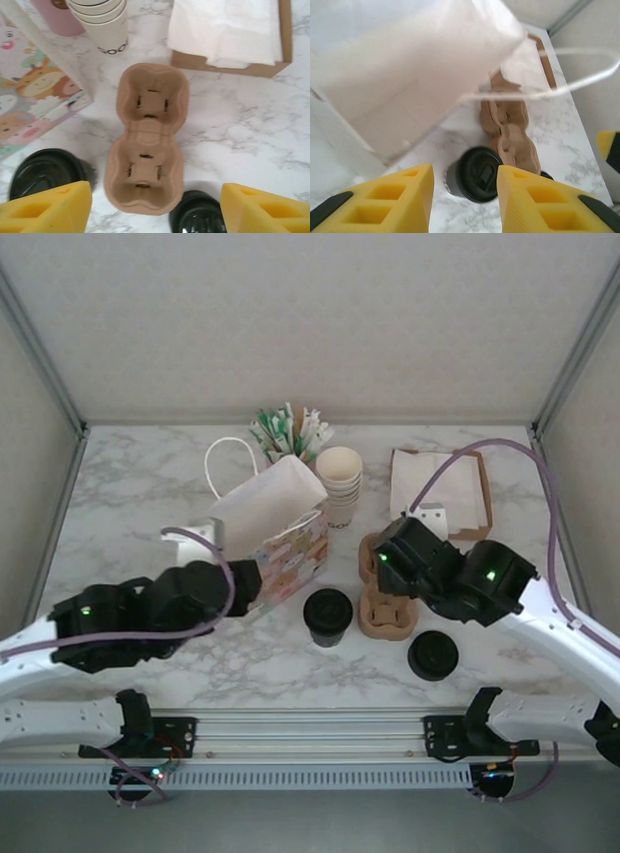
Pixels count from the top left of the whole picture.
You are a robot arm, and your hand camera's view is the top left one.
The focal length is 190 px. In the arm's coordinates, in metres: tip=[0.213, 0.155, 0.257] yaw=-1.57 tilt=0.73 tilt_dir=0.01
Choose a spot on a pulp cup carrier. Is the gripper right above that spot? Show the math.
Pulp cup carrier: at (148, 161)
Spot straight below the gripper: (157, 178)
Gap right in the image: about -0.015 m
Gap up in the image: about 0.026 m
Image right, in the arm's axes = (cos(yaw), sin(yaw)) = (cos(-1.57), sin(-1.57)) = (0.001, -1.000)
Image up, in the arm's axes = (-sin(yaw), cos(yaw)) = (1.000, 0.001)
Move = gap right * image right + gap up * image up = -0.015 * (0.001, -1.000) + 0.026 * (1.000, 0.001) = (0.026, 0.015) m
Target = tip + move = (0.213, 0.155) + (0.026, 0.015) = (0.239, 0.170) m
Distance to move = sqrt(0.026^2 + 0.015^2) = 0.030 m
Lined up (within 0.02 m)? 0.030 >= 0.02, so no
